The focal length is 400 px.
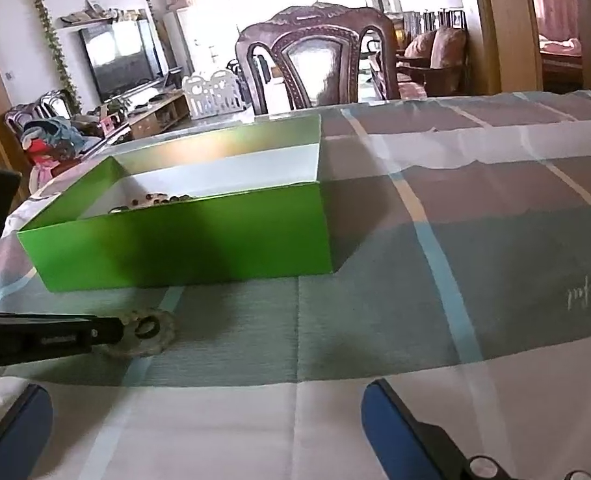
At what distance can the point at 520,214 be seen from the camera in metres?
0.332

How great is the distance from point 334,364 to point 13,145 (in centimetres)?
346.5

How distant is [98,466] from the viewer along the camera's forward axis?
6.81 inches

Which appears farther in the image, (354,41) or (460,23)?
(460,23)

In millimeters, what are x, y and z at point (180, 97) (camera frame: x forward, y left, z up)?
(4843, 1420, 1883)

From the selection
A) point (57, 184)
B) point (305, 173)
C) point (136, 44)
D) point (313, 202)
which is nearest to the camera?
point (313, 202)

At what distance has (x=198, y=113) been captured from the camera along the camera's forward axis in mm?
4851

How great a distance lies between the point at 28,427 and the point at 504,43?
2.406 metres

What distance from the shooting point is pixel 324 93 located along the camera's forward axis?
1.056 metres

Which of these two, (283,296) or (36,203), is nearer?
(283,296)

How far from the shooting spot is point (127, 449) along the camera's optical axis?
0.601ft

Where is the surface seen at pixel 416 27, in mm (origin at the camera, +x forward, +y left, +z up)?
(3652, -1364, 2205)

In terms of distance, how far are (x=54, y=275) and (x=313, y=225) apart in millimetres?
242

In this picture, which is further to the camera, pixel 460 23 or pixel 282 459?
pixel 460 23

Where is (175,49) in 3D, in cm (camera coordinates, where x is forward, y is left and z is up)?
(545.2, 168.9, 296.2)

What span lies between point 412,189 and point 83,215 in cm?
35.8

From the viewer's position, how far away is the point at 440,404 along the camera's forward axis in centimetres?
18.7

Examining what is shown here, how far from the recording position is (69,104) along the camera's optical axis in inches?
135.04

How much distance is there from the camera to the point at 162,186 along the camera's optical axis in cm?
48.4

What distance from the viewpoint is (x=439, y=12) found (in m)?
2.738

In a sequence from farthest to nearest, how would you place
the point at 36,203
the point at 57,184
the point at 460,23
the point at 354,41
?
the point at 460,23 > the point at 354,41 > the point at 57,184 > the point at 36,203

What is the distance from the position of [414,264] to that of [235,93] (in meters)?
4.841

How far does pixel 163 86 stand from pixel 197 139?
5263mm
